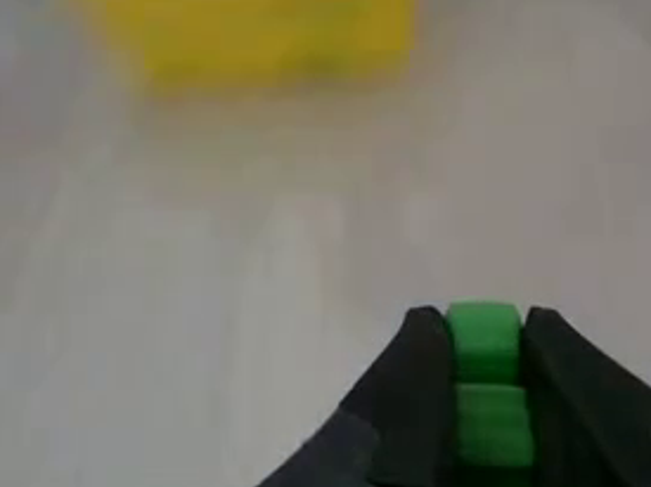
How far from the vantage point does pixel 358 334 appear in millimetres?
231

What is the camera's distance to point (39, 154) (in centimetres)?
33.8

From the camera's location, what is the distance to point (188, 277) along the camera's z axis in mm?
263

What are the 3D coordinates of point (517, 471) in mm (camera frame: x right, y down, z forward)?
(21, 25, 83)

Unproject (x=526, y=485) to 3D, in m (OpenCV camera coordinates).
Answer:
(0.022, 0.027, 0.083)

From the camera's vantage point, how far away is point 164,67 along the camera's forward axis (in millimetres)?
348

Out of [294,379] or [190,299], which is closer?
[294,379]

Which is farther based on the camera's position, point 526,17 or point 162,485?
point 526,17

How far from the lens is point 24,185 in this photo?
0.32m

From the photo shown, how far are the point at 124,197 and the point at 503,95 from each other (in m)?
0.16

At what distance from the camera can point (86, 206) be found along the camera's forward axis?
11.96 inches

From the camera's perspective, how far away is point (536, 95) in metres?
0.31

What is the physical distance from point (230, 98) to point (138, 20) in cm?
5.0

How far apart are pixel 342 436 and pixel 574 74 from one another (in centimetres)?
27.9

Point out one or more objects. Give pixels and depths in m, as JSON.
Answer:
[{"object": "small green plastic trinket", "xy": [484, 405], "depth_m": 0.087}]

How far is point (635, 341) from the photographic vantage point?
0.690ft

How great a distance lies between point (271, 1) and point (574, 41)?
135 mm

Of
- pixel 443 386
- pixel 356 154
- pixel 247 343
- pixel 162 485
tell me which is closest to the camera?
pixel 443 386
